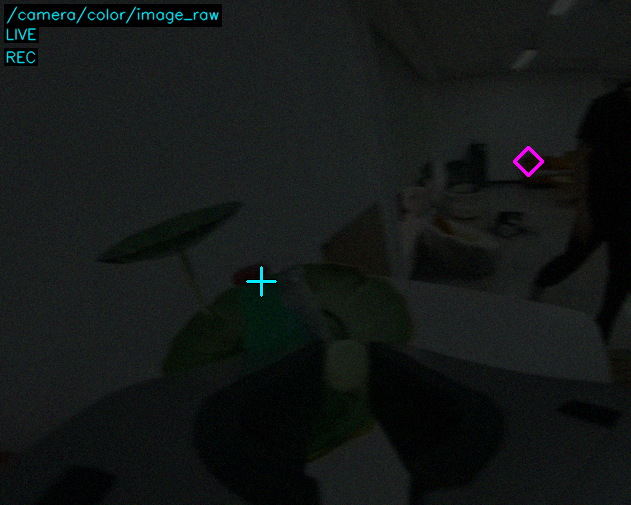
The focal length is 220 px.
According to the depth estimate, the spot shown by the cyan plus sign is 0.123 m from the camera.
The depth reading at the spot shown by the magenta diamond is 3.335 m.
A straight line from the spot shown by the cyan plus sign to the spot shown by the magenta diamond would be 6.033 m long.
